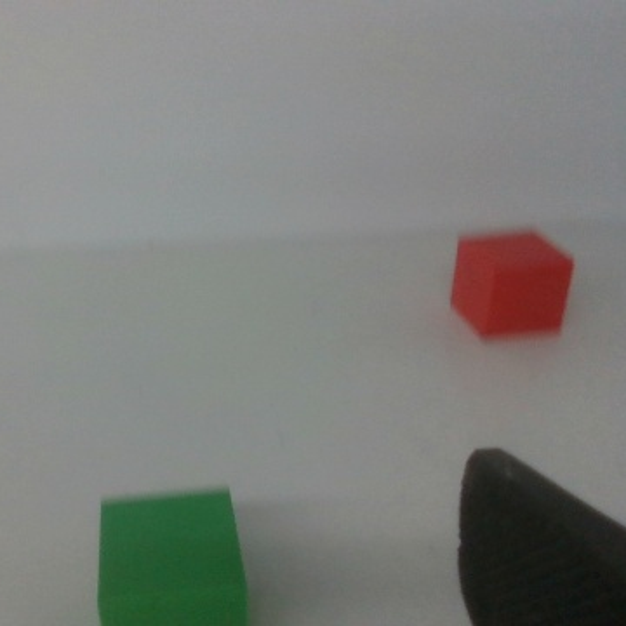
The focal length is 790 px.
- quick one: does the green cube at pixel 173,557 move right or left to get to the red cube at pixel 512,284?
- right
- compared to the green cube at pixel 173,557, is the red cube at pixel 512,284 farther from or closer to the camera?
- farther
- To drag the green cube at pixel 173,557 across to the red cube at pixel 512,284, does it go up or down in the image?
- up
